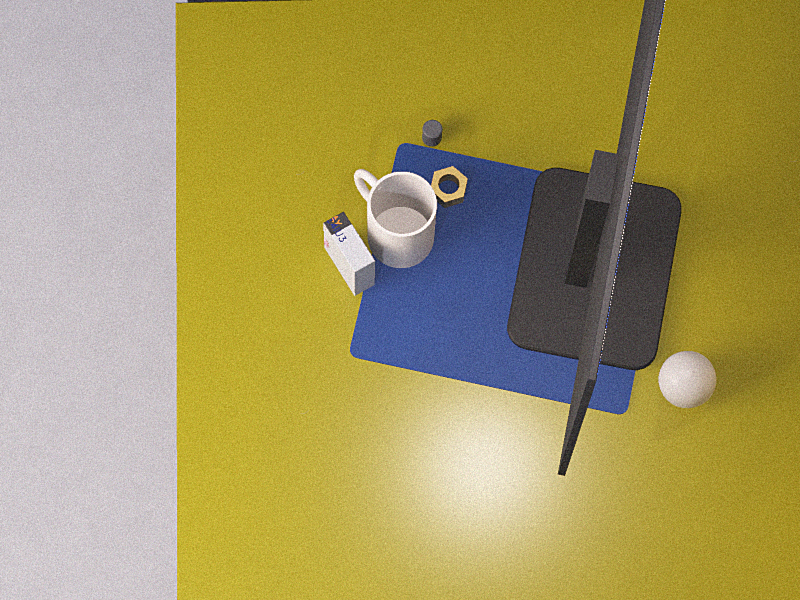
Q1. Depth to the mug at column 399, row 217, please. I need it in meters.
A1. About 2.70 metres from the camera.

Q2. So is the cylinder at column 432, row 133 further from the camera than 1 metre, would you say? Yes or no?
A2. yes

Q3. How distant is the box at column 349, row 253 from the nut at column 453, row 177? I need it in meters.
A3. My estimate is 0.18 metres.

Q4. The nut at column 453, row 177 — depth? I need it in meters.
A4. The nut at column 453, row 177 sits about 2.71 metres away.

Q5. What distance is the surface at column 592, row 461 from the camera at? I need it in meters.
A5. The camera is 2.62 metres from the surface at column 592, row 461.

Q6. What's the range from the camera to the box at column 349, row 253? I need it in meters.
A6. Estimated at 2.60 metres.

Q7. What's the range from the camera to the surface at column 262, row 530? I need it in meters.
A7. About 2.59 metres from the camera.

